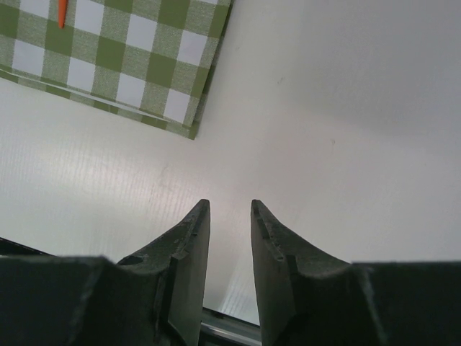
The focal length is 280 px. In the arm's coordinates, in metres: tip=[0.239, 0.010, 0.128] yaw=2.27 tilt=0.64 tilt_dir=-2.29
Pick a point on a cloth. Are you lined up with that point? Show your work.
Cloth: pixel (130, 58)
Where the gripper would land if it went straight down: (244, 157)
Offset right in the picture: about -0.102 m
Offset up in the picture: about 0.088 m
Picture right, in the arm's axes = (cos(yaw), sin(yaw)) = (cos(2.27), sin(2.27)) = (-0.644, 0.765)
Picture up, in the arm's axes = (-sin(yaw), cos(yaw)) = (-0.765, -0.644)
Move = offset right * picture right + offset up * picture up = -0.102 * (-0.644, 0.765) + 0.088 * (-0.765, -0.644) = (-0.002, -0.135) m
Target = tip + move = (0.239, 0.010) + (-0.002, -0.135) = (0.237, -0.125) m
Length of the move = sqrt((-0.002)^2 + (-0.135)^2) = 0.135 m
Lined up (within 0.02 m)? 0.135 >= 0.02, so no
